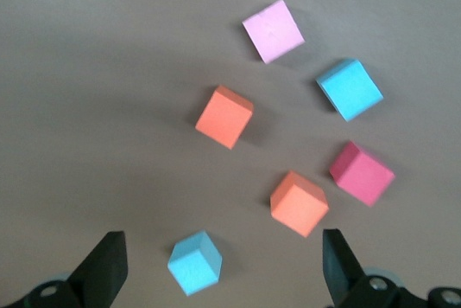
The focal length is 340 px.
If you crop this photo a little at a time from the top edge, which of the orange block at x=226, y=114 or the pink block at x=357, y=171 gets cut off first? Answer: the orange block
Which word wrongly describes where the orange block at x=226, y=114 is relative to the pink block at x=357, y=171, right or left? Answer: right
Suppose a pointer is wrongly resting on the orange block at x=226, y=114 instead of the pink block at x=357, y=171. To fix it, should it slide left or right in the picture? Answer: right
